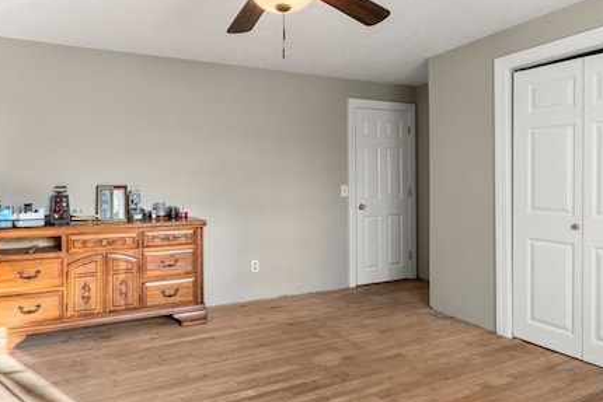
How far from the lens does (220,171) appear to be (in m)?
4.14

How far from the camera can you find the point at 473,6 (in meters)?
2.82

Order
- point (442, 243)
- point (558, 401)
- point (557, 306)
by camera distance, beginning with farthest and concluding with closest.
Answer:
point (442, 243), point (557, 306), point (558, 401)

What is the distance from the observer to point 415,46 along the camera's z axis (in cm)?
363

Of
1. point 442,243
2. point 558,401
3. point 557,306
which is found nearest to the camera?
point 558,401

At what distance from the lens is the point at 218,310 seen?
3.99 m

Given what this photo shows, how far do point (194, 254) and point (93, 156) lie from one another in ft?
4.00

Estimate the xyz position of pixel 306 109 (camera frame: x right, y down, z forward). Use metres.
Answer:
(0.05, -0.98, 4.54)

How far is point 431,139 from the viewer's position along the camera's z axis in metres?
4.00

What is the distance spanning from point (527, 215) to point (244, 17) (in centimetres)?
254

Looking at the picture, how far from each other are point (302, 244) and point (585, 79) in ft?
9.31

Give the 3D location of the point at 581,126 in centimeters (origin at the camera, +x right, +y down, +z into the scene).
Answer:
(186, -50, 291)

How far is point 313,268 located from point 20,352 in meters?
2.72

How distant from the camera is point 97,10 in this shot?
272cm

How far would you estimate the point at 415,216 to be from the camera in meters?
5.26

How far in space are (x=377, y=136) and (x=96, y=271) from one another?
10.7 feet

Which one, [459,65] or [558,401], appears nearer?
[558,401]

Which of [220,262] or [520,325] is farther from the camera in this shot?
[220,262]

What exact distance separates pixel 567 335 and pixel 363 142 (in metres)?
2.64

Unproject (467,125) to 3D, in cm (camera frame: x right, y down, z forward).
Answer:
(139, -64, 364)

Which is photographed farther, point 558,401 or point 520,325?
point 520,325

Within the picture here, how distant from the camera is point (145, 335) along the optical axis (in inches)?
130

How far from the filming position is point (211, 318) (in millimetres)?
3743
